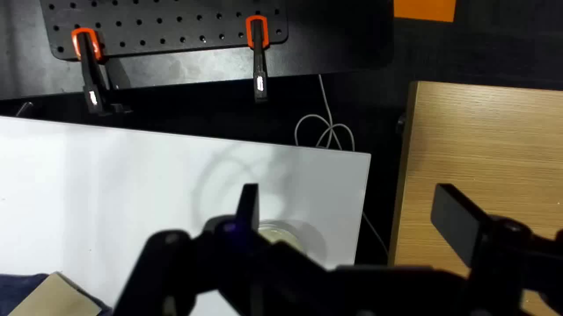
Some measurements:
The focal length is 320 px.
Which would the camera see as farther away: the spot at (494, 164) or the spot at (34, 131)?
Answer:
spot at (494, 164)
So how far away from us is the spot at (19, 13) in this picture? [mm] Just the number.
Answer:
412
Quick one: depth of the spot at (212, 30)? [mm] Just the number.
Answer:
436
Out of the spot at (407, 55) and the spot at (21, 36), which is closer in?
Answer:
spot at (21, 36)
How far does the camera sit from the spot at (292, 195)? [mm] Just the number.
Answer:
572
Checking: how far is the spot at (212, 30) from the spot at (292, 195)? [mm] Just the number.
Answer:
297
What distance separates the spot at (19, 13) from the spot at (494, 164)? [mm] Just the number.
Answer:
775
